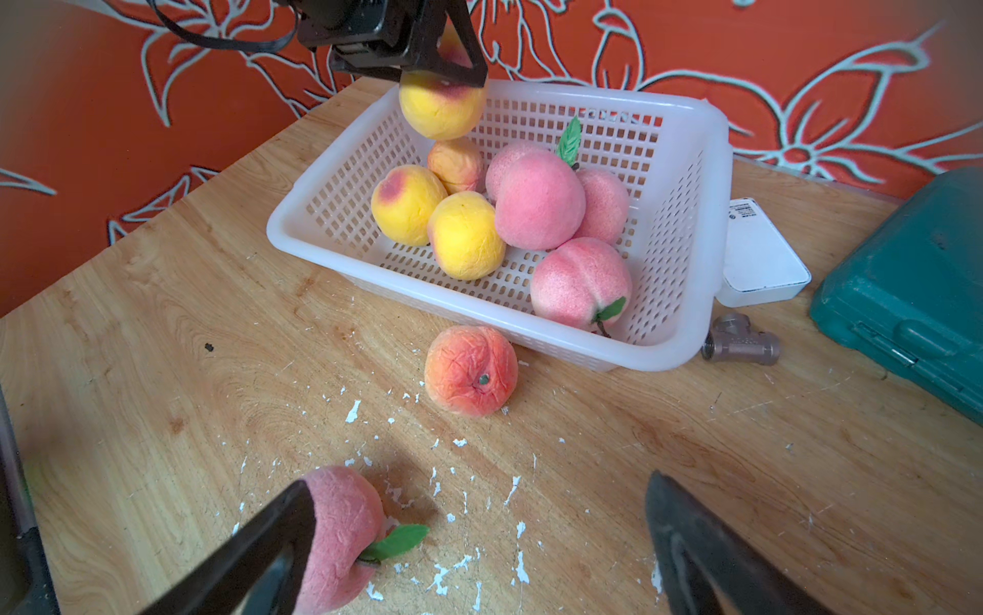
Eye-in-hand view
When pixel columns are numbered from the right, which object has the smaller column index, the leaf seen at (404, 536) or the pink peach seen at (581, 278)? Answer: the pink peach
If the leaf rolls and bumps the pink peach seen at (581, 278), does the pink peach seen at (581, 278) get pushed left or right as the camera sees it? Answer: right
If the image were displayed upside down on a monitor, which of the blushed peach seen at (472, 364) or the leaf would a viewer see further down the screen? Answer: the blushed peach
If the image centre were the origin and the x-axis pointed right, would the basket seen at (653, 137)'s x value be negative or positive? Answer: positive
